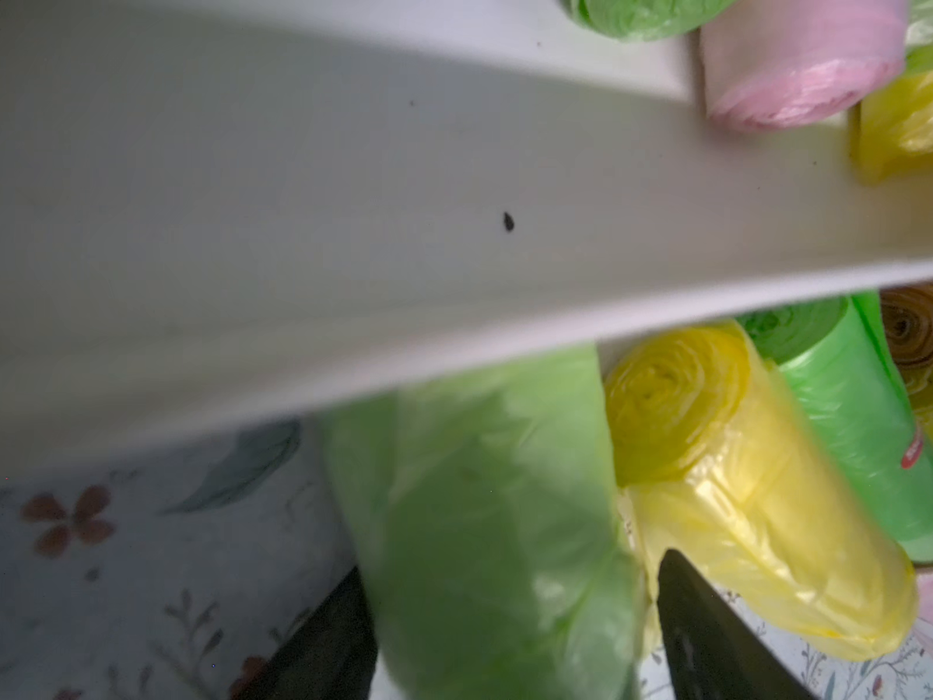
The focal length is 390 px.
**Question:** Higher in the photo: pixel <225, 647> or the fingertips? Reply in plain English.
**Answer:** In the photo, the fingertips appear higher than pixel <225, 647>.

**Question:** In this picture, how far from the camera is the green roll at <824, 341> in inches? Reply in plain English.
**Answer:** From the lens, the green roll at <824, 341> is about 4.3 inches away.

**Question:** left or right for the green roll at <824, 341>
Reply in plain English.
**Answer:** Horizontally, the green roll at <824, 341> is offset from the gripper to the right.

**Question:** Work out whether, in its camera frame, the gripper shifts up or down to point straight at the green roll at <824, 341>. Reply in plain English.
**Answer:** In the gripper's camera frame, the direction toward the green roll at <824, 341> is up.

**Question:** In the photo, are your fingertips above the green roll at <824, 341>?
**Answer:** No.

